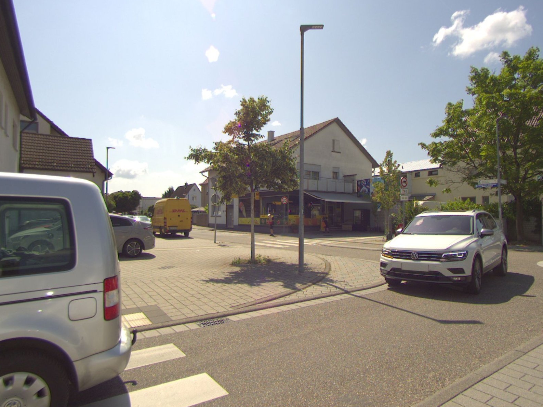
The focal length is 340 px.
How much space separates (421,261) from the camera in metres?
6.86

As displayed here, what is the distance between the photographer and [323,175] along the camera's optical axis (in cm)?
3165

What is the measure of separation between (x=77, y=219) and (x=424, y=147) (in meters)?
24.3

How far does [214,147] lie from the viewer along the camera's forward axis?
10.6 metres

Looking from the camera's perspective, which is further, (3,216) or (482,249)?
(482,249)

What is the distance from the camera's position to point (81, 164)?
65.3ft

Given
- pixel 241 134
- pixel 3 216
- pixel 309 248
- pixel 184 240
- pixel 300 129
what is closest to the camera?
pixel 3 216

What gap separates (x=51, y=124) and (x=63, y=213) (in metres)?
29.2

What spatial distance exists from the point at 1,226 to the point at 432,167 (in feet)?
136

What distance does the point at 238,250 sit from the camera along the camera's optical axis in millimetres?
13216

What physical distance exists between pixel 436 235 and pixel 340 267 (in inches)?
112

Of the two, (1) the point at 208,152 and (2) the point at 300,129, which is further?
(1) the point at 208,152

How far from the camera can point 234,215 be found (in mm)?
35606

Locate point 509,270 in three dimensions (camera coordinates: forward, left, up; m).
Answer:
(9.35, -6.39, -1.73)

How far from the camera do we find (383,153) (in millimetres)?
21569

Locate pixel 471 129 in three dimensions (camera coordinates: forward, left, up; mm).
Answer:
(21556, -12411, 4433)

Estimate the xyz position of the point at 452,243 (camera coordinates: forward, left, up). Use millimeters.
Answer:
(6765, -3556, -763)

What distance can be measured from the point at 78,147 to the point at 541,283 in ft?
76.8

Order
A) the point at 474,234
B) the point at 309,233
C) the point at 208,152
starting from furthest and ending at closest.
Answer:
the point at 309,233 → the point at 208,152 → the point at 474,234

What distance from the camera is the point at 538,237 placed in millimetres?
19215

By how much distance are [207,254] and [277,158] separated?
4176 millimetres

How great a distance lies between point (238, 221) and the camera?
34778 mm

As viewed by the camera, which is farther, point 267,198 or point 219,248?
point 267,198
